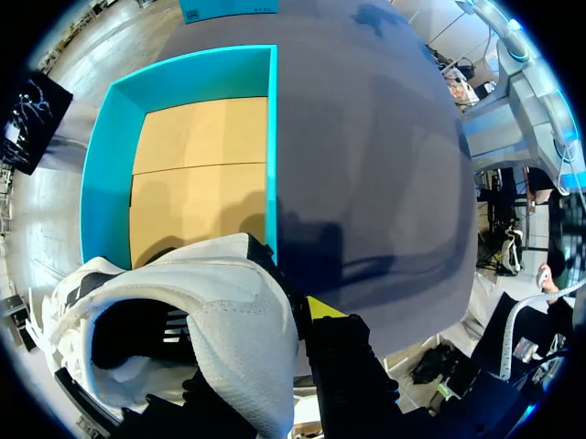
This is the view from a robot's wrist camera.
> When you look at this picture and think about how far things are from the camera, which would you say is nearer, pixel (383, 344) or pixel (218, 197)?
Pixel (218, 197).
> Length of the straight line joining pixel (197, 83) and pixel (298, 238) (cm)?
Estimated: 33.6 cm.
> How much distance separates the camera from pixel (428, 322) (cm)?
Pixel (428, 322) sits about 38.4 cm away.
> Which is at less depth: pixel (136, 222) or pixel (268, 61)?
Looks like pixel (268, 61).
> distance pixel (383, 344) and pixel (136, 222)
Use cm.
Estimated: 60.5 cm.
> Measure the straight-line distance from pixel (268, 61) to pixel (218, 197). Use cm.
Around 24.2 cm.
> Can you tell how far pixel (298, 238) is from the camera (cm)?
Pixel (298, 238) sits about 33.6 cm away.
